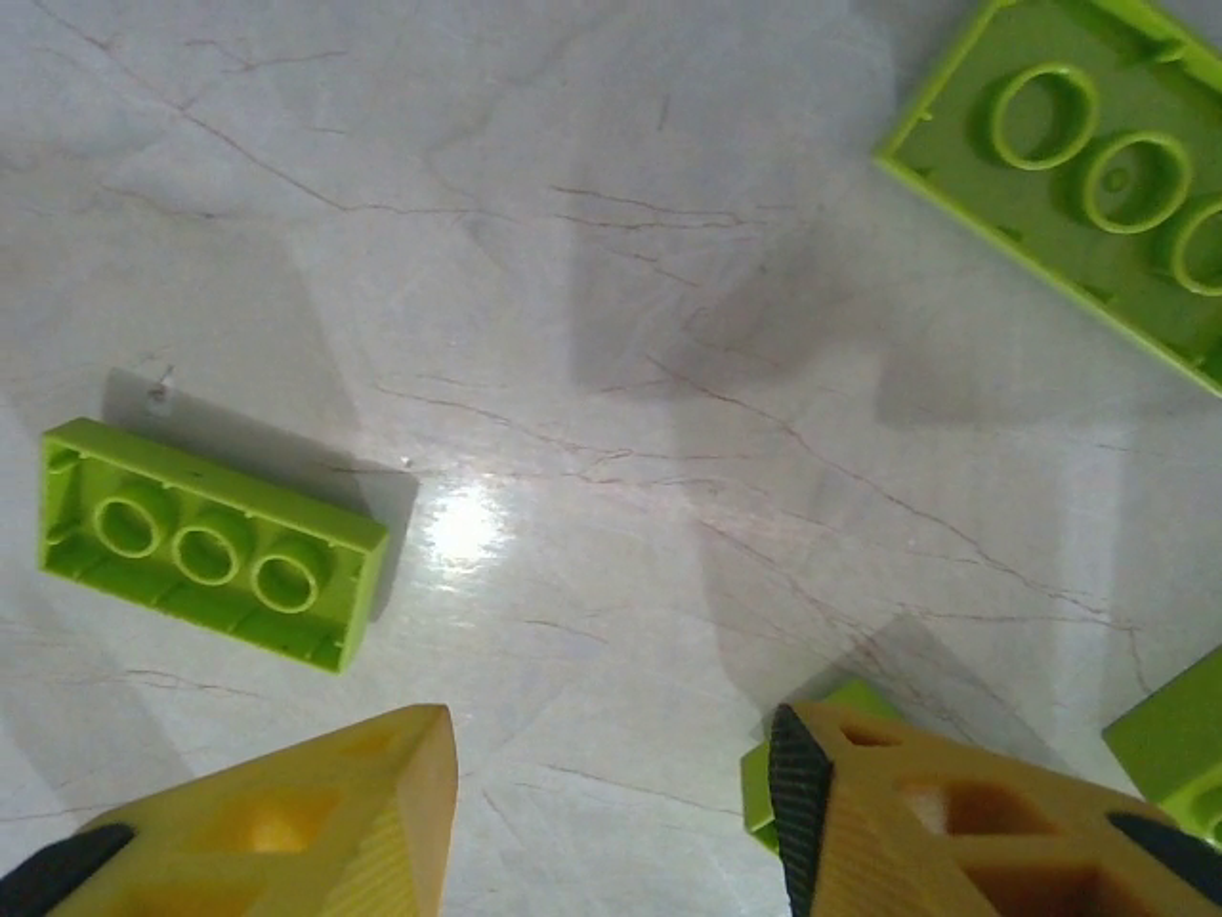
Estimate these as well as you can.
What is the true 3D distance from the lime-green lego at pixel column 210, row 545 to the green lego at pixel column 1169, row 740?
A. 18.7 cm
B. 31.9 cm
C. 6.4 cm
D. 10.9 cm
A.
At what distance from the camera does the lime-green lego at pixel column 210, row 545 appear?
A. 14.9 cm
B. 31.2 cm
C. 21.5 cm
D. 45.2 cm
A.
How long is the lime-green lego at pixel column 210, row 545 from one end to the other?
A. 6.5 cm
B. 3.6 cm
A.
